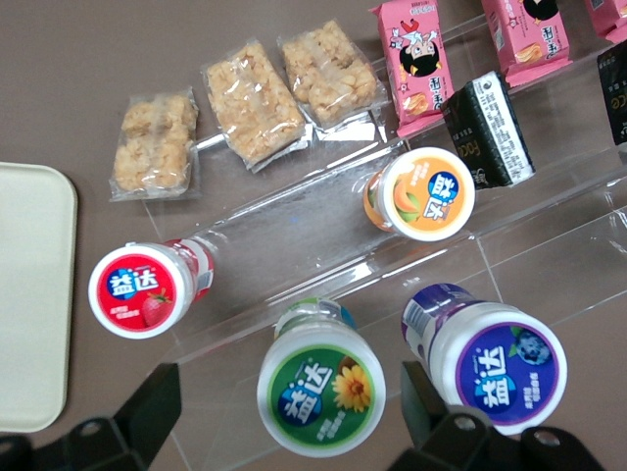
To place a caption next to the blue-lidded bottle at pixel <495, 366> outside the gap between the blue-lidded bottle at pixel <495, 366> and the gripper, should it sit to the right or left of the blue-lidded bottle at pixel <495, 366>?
right

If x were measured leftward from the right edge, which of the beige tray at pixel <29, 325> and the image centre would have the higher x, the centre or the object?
the object

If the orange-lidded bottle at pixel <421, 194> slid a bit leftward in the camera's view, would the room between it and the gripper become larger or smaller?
smaller

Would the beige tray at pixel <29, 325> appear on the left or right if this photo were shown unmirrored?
left

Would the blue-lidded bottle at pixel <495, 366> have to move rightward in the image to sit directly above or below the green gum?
no

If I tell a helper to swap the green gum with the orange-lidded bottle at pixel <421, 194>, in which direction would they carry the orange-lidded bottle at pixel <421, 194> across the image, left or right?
left

